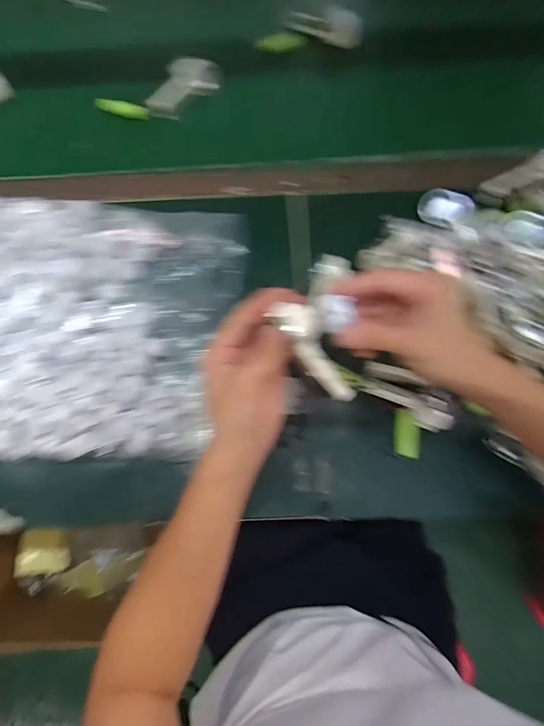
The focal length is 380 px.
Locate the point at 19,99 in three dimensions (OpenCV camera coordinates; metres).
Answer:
(-0.410, -0.426, 0.587)

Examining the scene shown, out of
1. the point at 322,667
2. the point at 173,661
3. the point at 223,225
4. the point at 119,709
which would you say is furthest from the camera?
the point at 223,225

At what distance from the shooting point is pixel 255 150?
2.289 ft

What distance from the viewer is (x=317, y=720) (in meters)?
0.312

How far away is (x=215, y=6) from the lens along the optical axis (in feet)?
1.992

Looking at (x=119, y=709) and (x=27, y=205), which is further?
(x=27, y=205)

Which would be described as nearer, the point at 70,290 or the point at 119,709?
the point at 119,709

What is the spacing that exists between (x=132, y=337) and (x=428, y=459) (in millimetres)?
362

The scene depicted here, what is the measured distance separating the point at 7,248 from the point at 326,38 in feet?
1.721

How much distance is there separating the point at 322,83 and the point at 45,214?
18.67 inches

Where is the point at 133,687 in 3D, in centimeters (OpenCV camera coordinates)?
(-11.9, 27.6, 31.1)

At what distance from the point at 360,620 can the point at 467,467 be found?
20.3 cm

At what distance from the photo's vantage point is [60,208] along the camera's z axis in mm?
403

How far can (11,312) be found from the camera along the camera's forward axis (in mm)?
365

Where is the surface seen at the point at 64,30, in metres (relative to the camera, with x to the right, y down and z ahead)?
(-0.340, -0.541, 0.597)

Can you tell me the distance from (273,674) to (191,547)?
0.180m

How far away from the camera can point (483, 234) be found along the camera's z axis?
451 millimetres

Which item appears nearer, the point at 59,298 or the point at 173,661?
the point at 173,661

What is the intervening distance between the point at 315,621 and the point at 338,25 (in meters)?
0.770

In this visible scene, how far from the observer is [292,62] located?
593mm

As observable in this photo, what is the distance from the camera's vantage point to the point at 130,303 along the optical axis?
0.427m

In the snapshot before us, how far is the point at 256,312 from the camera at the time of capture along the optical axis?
0.310 metres

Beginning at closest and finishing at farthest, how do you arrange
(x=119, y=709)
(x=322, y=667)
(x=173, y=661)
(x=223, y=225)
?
(x=119, y=709) < (x=173, y=661) < (x=322, y=667) < (x=223, y=225)
